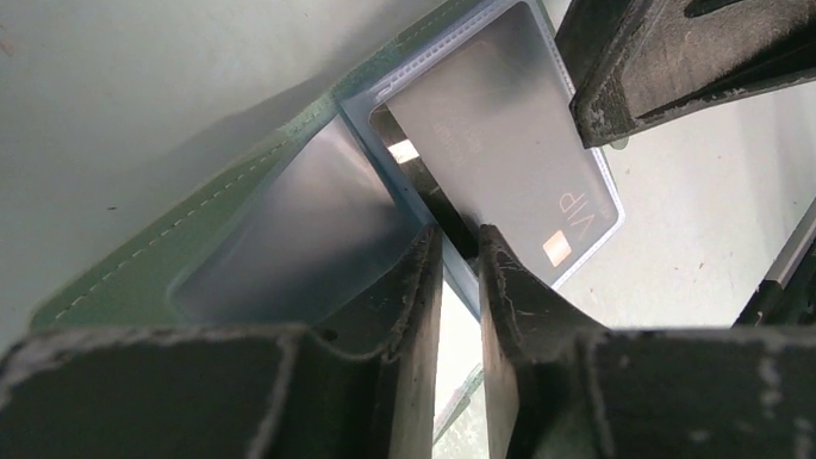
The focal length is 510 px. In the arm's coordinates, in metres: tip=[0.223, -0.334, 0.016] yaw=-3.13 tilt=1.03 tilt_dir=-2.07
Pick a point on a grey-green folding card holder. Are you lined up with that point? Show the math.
Grey-green folding card holder: pixel (390, 161)
Where the gripper would land if it went straight down: (459, 235)
Gap right in the picture: about -0.026 m
Gap up in the picture: about 0.022 m
Picture right, in the arm's axes = (cos(yaw), sin(yaw)) = (cos(-3.13), sin(-3.13)) = (-1.000, -0.012)
Picture up, in the arm's axes = (-sin(yaw), cos(yaw)) = (0.012, -1.000)
Move = gap right * picture right + gap up * picture up = -0.026 * (-1.000, -0.012) + 0.022 * (0.012, -1.000) = (0.026, -0.022) m
New position = tip + move = (0.223, -0.334) + (0.026, -0.022) = (0.249, -0.356) m
Distance to move = sqrt(0.026^2 + (-0.022)^2) = 0.034 m
Lined up (within 0.02 m)? 0.034 >= 0.02, so no
